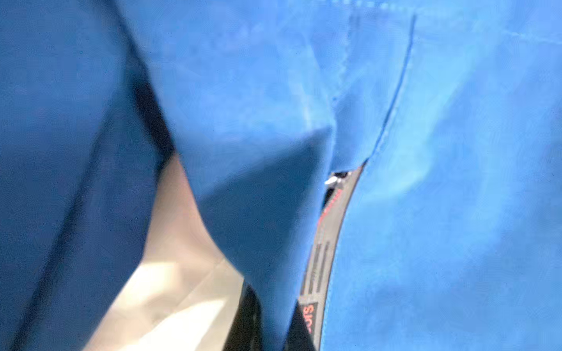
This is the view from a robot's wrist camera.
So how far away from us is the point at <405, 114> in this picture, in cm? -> 7.6 cm
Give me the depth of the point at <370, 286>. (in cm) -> 10.7 cm
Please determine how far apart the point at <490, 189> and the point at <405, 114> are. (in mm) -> 46 mm
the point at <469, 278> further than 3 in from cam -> Yes
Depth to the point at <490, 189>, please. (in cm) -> 9.6 cm
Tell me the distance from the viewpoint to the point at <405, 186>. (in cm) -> 9.3 cm
